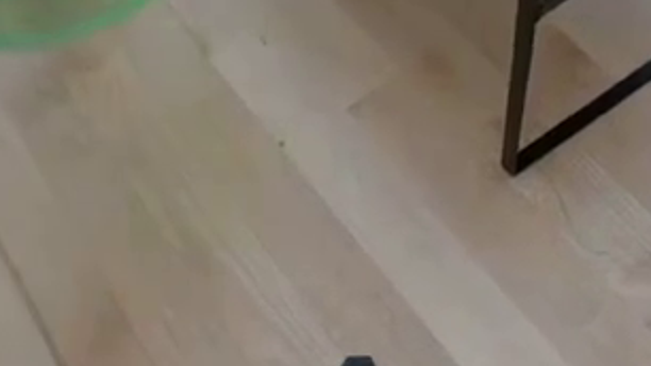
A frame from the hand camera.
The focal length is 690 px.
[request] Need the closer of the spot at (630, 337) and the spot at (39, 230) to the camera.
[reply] The spot at (630, 337).
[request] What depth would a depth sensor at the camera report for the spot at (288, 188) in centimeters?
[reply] 43.9cm.
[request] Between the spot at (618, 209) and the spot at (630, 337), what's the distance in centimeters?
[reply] 7.5cm.
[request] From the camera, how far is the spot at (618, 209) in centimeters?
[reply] 40.1cm.
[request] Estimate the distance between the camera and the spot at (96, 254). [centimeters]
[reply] 43.9cm.
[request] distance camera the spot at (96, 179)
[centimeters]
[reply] 46.4cm.
